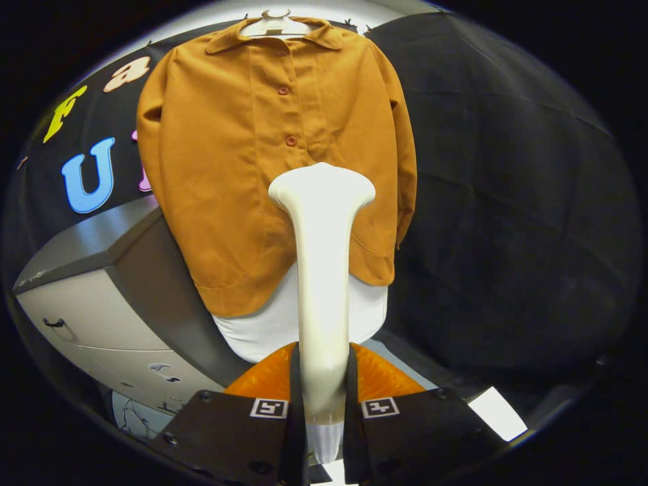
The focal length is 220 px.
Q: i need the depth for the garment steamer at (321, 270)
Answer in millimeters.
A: 131
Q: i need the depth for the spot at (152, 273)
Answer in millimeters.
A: 216
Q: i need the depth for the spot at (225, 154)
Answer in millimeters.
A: 264
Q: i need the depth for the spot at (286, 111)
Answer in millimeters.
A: 264
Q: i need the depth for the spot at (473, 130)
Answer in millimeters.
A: 492
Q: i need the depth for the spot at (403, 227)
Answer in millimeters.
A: 494
